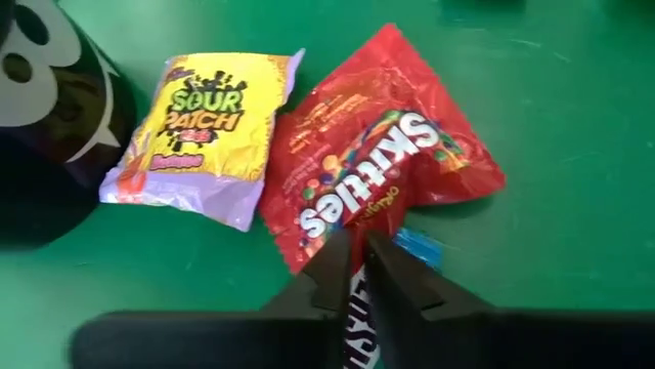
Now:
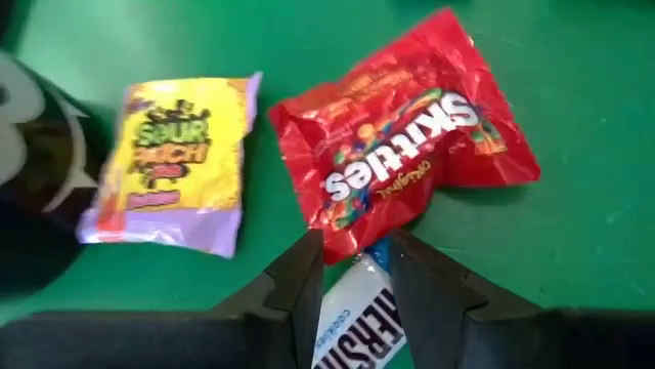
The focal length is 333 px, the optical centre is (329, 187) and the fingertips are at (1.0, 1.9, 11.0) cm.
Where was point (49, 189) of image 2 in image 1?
[73, 141]
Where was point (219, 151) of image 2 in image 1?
[250, 121]
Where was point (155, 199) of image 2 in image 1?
[178, 161]
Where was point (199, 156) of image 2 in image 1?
[229, 124]
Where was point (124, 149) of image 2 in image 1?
[157, 113]
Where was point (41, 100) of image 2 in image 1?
[78, 47]
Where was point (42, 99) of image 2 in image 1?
[78, 46]
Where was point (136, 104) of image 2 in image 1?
[176, 72]
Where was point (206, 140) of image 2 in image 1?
[239, 111]
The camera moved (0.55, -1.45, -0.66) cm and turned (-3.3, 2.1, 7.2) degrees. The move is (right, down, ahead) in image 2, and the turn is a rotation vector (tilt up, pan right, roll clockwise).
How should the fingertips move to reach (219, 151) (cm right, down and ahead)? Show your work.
Match in image 1: (250, 121)
Lens distortion: small
Without the rotation = (250, 121) rotated by (3.3, -2.1, -7.2) degrees = (227, 112)
Parallax in y = 112 - 151 = -39 px
Pixels from centre = 112 - 187 = -75 px
Depth = (focal length * move down - pixels from centre * move ahead) / parallax = (333 * (-1.45) - (-75) * (-0.66)) / (-39) = (-482.85 - 49.5) / (-39) = -532.35 / (-39) = 13.7 cm
Right of the camera = (x - centre x) * depth / focal length = (219 - 329) * 13.7 / 333 = -4.5 cm
Down from the camera = (y - centre y) * depth / focal length = (151 - 187) * 13.7 / 333 = -1.5 cm
Offset = (right, down, depth) - fingertips = (-4.5, -1.5, 13.7) - (1.0, 1.9, 11.0) = (-5.5, -3.4, 2.7) cm
Would closing now pinch that exact spot? no
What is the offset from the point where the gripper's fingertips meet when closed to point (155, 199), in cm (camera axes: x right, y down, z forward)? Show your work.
Match in image 1: (178, 161)
Lens distortion: small
Without the rotation = (178, 161) rotated by (3.3, -2.1, -7.2) degrees = (159, 161)
Parallax in y = 161 - 199 = -38 px
Pixels from centre = 161 - 187 = -26 px
Depth = (focal length * move down - pixels from centre * move ahead) / parallax = (333 * (-1.45) - (-26) * (-0.66)) / (-38) = (-482.85 - 17.16) / (-38) = -500.01 / (-38) = 13.2 cm
Right of the camera = (x - centre x) * depth / focal length = (155 - 329) * 13.2 / 333 = -6.9 cm
Down from the camera = (y - centre y) * depth / focal length = (199 - 187) * 13.2 / 333 = 0.5 cm
Offset = (right, down, depth) - fingertips = (-6.9, 0.5, 13.2) - (1.0, 1.9, 11.0) = (-7.9, -1.4, 2.2) cm
Would closing now pinch that exact spot? no
